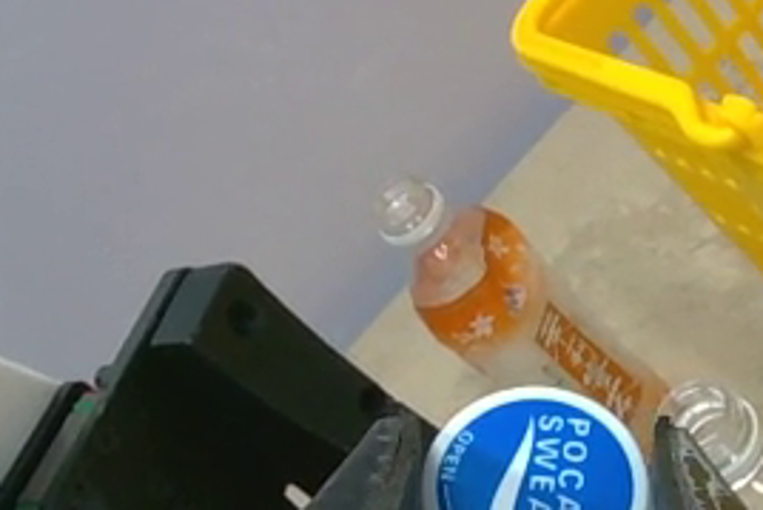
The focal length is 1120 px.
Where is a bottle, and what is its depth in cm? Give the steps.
Location: (491, 300)
Endpoints: (471, 364), (556, 279)
Apparent size = sqrt((556 - 471)^2 + (364 - 279)^2) = 120 px
Actual size: about 5.6 cm
Distance = focal length * actual size / apparent size = 1120 * 5.6 / 120 = 52.3 cm
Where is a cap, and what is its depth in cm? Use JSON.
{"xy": [536, 477], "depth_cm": 12.7}
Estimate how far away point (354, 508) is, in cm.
10.7
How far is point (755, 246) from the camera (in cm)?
50.4
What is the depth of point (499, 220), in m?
0.52
